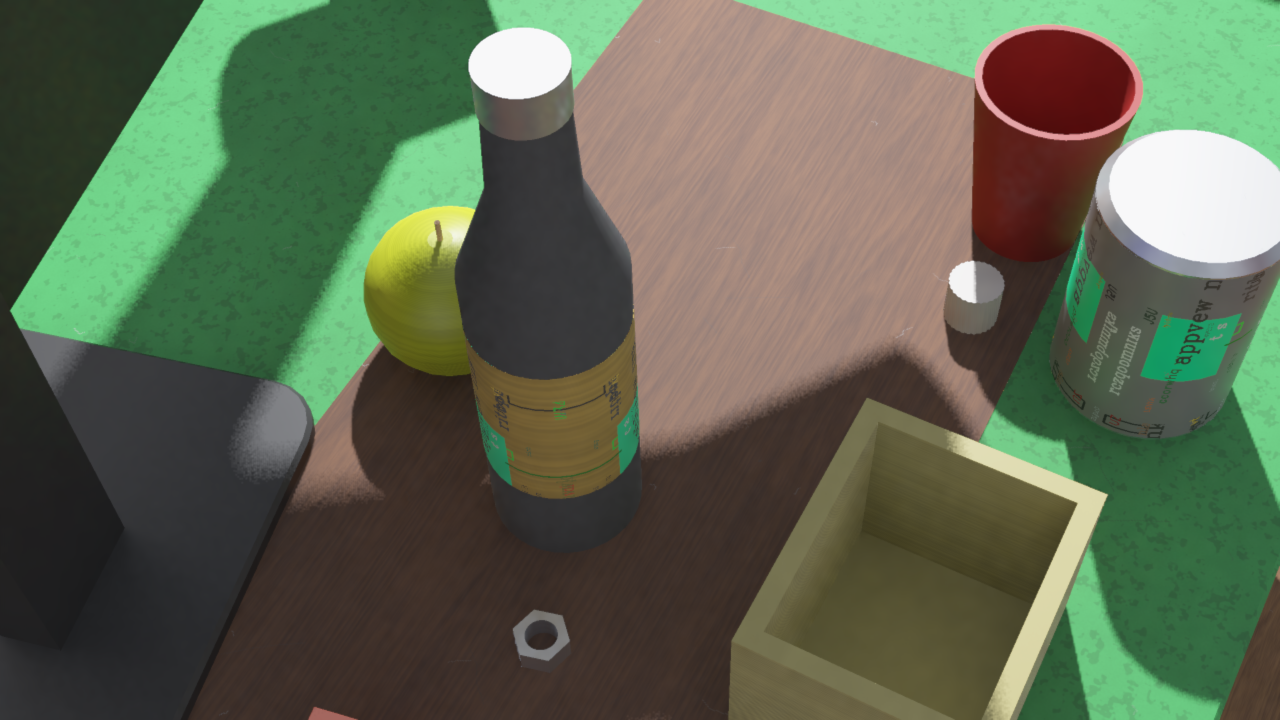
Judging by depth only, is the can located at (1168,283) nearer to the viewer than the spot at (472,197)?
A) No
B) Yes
B) Yes
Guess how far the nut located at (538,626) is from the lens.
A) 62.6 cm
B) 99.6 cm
A) 62.6 cm
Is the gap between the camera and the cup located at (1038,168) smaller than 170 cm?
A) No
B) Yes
B) Yes
